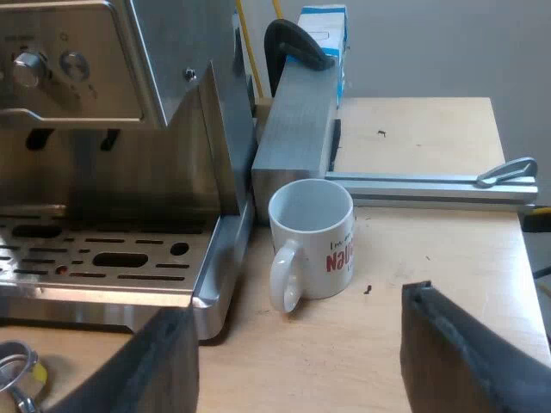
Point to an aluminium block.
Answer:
(293,129)

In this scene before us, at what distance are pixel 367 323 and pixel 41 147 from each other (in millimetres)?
350

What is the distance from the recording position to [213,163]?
0.529 meters

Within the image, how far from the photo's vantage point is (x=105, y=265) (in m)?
0.526

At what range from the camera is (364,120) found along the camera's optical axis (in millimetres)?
791

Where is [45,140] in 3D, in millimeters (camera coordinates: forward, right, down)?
(494, -222, -70)

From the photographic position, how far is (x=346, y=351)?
1.598 feet

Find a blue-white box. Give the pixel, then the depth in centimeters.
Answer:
(325,26), 87.8 centimeters

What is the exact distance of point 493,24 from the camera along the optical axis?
1.204 m

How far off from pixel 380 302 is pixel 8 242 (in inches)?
15.41

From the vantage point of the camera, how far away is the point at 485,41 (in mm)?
1232

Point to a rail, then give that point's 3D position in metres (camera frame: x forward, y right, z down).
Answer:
(430, 185), at (0.612, 0.171, -0.035)

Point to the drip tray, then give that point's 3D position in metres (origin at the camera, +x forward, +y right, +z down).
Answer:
(103, 254), at (0.534, -0.181, 0.039)

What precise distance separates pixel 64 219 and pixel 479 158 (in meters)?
0.515

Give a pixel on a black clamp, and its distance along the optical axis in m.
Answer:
(293,39), 0.772 m

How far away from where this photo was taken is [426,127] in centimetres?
76.0

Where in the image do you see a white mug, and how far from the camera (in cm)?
(312, 237), 47.7 cm

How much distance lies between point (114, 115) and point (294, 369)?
0.880ft

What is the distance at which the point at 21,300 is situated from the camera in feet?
1.656

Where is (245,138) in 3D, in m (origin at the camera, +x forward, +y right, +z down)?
(0.584, -0.042, -0.086)

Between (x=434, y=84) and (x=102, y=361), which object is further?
(x=434, y=84)

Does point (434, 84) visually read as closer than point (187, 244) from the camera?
No

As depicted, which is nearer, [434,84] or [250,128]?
[250,128]
